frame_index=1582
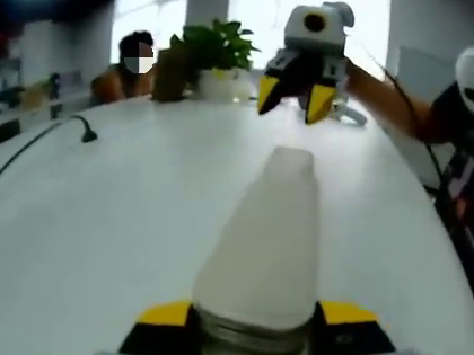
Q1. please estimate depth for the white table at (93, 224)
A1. 18.1 centimetres

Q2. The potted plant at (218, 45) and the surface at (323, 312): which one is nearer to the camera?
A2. the surface at (323, 312)

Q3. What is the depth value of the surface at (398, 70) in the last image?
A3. 165.1 centimetres

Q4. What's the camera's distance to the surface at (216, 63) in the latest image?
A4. 91.0 centimetres

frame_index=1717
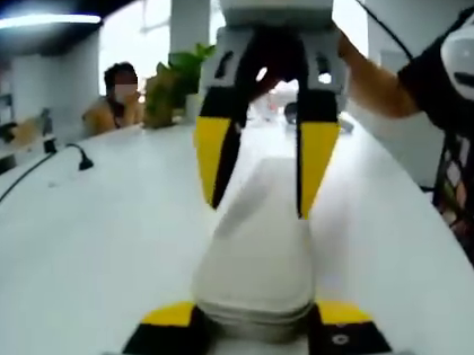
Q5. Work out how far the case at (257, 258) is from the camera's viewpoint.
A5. 11.1 centimetres

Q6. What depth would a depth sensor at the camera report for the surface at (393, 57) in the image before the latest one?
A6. 182.3 centimetres

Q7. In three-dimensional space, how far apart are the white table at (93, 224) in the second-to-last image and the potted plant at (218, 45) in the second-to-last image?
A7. 91.4 centimetres

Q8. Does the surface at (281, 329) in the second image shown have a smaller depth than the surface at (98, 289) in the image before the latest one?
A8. yep

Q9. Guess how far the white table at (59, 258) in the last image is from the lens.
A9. 15.7 centimetres

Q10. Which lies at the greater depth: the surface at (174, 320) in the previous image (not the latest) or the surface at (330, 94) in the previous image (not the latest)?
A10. the surface at (330, 94) in the previous image (not the latest)

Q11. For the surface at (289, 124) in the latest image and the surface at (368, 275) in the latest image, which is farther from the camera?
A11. the surface at (289, 124) in the latest image

